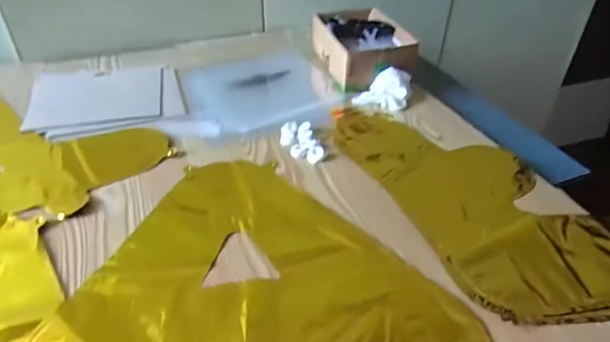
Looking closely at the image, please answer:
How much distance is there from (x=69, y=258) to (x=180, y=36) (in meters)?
0.614

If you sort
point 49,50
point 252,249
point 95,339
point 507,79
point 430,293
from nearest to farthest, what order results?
1. point 95,339
2. point 430,293
3. point 252,249
4. point 49,50
5. point 507,79

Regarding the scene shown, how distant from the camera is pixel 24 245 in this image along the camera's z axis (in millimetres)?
460

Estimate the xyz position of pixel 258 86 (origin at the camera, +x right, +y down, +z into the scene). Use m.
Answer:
(-0.078, -0.142, 0.740)

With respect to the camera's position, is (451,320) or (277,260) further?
(277,260)

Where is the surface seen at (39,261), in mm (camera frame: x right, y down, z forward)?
(-270, 93, 446)

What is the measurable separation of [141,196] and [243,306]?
0.207m

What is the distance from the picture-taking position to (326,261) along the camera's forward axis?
44.4cm

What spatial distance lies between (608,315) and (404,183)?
0.797 ft

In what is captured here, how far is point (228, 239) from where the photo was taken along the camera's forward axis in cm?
47.2

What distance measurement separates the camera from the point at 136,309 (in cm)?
40.0

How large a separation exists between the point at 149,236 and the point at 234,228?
92 mm

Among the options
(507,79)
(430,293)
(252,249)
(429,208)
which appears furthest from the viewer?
(507,79)

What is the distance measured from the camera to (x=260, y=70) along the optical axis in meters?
0.794

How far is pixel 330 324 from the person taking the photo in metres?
0.395

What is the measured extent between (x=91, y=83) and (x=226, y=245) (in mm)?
454

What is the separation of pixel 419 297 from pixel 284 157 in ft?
0.859

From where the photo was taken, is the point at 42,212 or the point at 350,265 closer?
the point at 350,265

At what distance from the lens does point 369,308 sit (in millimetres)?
405

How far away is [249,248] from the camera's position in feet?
1.516

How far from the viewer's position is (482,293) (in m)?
0.420

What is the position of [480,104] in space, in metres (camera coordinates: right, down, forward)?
(0.285, -0.109, 0.727)
